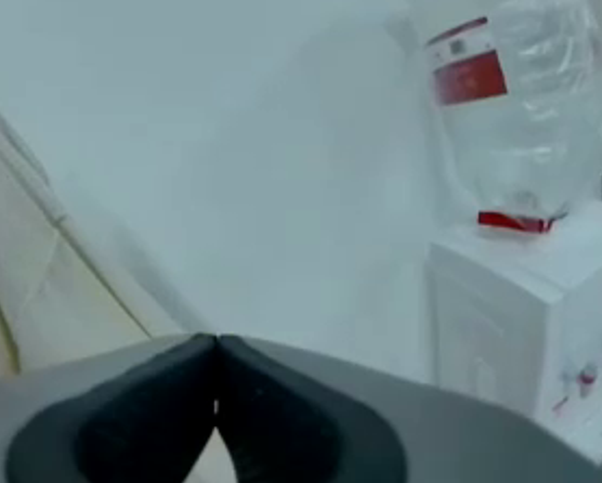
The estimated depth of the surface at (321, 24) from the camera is 498 mm.
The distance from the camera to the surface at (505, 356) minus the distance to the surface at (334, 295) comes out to -148 mm.
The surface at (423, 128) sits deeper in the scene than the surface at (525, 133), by 259 mm.
